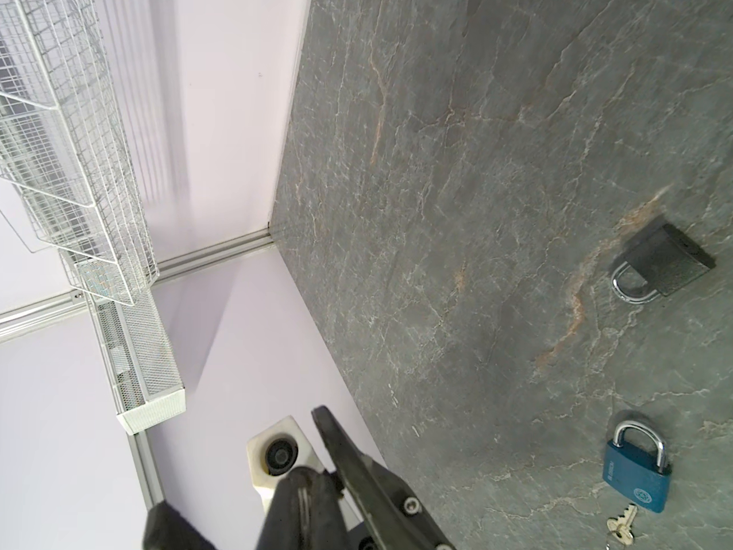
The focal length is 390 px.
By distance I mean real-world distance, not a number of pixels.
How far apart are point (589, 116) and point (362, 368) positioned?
488mm

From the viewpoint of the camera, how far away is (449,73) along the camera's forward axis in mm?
352

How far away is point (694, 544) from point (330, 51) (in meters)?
0.541

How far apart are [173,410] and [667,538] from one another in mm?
632

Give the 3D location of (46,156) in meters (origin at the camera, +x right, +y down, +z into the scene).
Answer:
(-0.404, -0.141, 0.429)

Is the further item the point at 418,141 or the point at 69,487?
the point at 69,487

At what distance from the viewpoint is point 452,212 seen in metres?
0.401

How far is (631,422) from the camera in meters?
0.314

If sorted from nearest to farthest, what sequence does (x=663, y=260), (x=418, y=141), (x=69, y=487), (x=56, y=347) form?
(x=663, y=260) → (x=418, y=141) → (x=69, y=487) → (x=56, y=347)

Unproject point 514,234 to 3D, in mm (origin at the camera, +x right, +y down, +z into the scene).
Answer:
(121, -32, 352)

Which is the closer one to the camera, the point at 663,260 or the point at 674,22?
the point at 674,22

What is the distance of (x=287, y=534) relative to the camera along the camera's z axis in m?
0.071

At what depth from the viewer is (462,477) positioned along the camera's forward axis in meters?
0.525

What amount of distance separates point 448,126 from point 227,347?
0.602 metres

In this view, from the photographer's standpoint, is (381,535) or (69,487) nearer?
(381,535)

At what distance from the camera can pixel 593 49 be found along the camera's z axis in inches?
10.47

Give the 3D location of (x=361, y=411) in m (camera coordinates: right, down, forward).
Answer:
(-0.015, 0.238, 0.732)

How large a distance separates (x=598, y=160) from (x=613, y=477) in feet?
0.742

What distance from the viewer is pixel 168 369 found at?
569 millimetres

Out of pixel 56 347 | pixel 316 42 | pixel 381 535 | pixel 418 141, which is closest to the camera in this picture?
pixel 381 535

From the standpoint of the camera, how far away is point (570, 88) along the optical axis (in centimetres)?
28.3

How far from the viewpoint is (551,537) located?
0.431 m

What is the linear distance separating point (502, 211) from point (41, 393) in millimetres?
784
